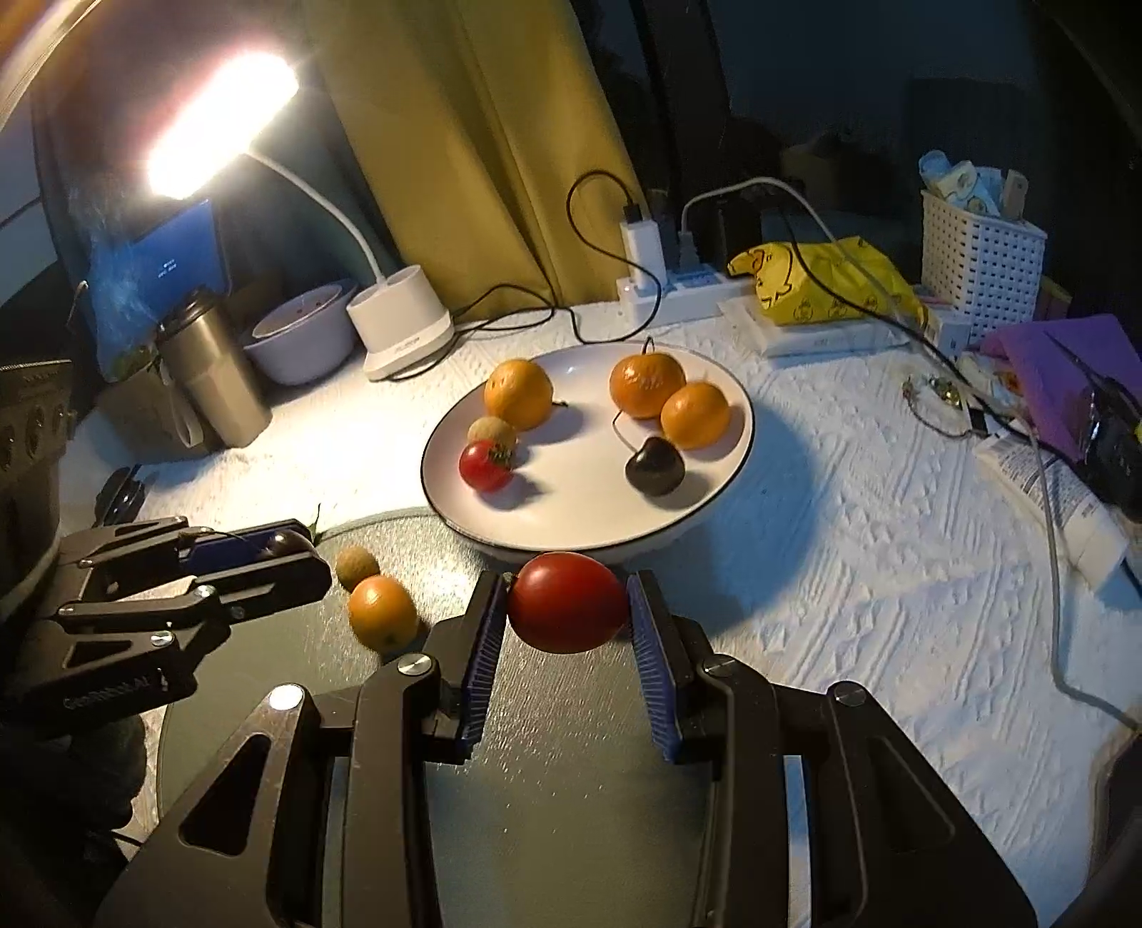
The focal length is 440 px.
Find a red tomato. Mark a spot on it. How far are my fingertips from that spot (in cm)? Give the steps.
Where the fingertips would meet: pixel (568, 587), depth ~ 12.9 cm
Red tomato: pixel (568, 602), depth ~ 11.0 cm
Forward = object depth - fingertip depth = 11.0 - 12.9 = -1.9 cm
Right of the fingertips ~ 0.0 cm
Down from the fingertips ~ -0.2 cm
Straight-line distance = sqrt(forward**2 + right**2 + down**2) = sqrt((-1.9)**2 + 0.0**2 + (-0.2)**2) = 1.9 cm
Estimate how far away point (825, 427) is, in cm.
22.4
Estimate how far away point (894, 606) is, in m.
0.139
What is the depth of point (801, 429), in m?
0.227
